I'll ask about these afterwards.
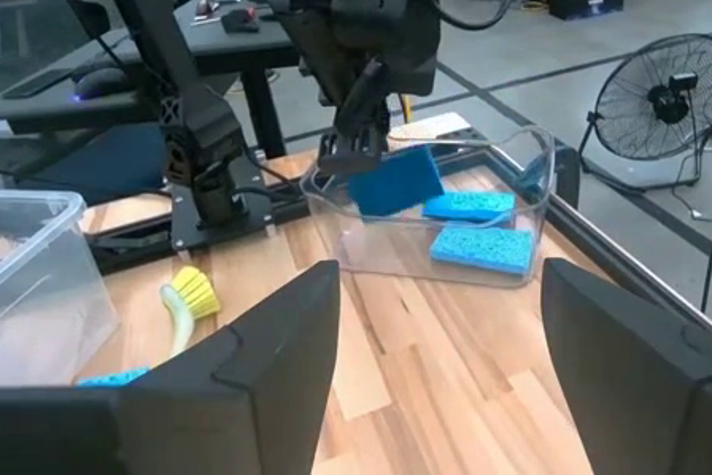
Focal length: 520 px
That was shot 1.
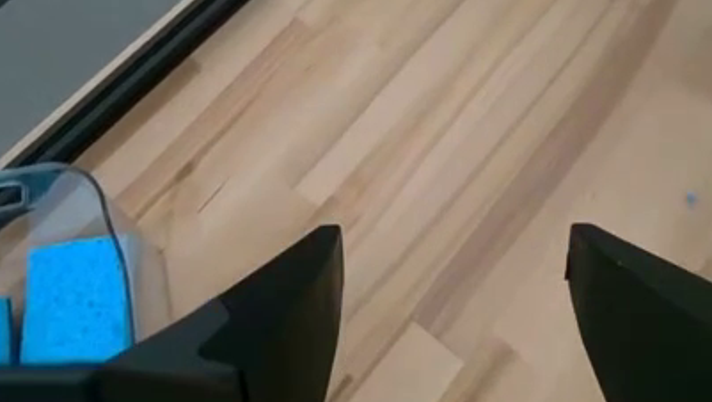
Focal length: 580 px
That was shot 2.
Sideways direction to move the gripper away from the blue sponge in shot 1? left
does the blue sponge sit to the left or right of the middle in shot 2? left
